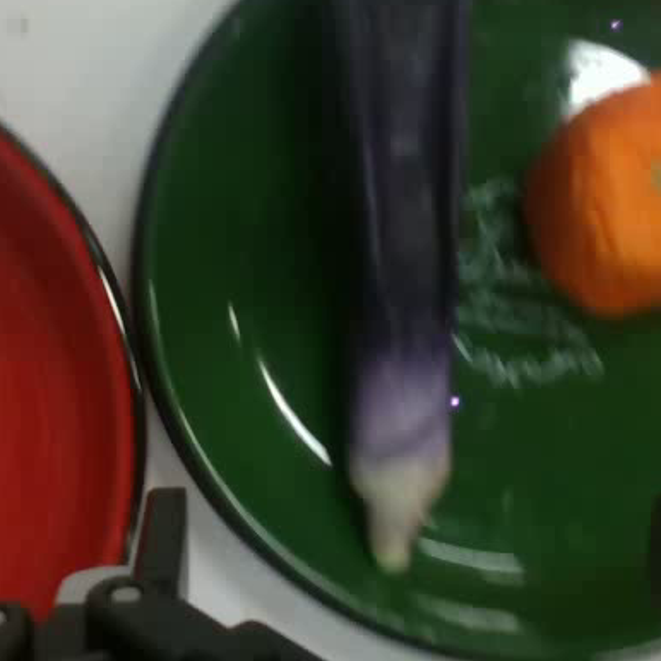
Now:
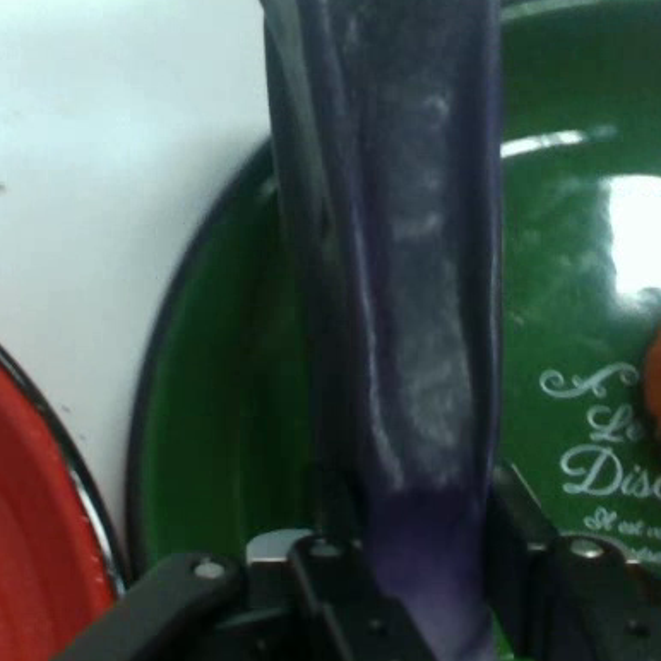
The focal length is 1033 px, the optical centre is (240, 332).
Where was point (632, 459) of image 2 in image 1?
[509, 254]
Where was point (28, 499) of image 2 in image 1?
[55, 271]
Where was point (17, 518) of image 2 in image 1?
[45, 287]
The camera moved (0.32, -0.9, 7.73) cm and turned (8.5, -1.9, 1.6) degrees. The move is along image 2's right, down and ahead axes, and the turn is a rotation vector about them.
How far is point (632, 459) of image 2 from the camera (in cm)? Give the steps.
In image 1: (509, 254)
Lens distortion: small
Corrected for the turn = (509, 254) rotated by (-8.5, 1.9, -1.6) degrees = (546, 399)
Disparity in x = 546 - 632 = -86 px
Pixels from centre = 546 - 240 = 306 px
Depth = (focal length * move right - pixels from centre * move ahead) / disparity = (1033 * 0.32 - 306 * 7.73) / (-86) = (330.56 - 2365.38) / (-86) = -2034.82 / (-86) = 23.7 cm
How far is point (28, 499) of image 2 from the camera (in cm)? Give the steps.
In image 1: (55, 271)
Lens distortion: small
Corrected for the turn = (55, 271) rotated by (-8.5, 1.9, -1.6) degrees = (90, 429)
Disparity in y = 429 - 499 = -70 px
Pixels from centre = 429 - 332 = 97 px
Depth = (focal length * move down - pixels from centre * move ahead) / disparity = (1033 * (-0.9) - 97 * 7.73) / (-70) = (-929.7 - 749.81) / (-70) = -1679.51 / (-70) = 24.0 cm
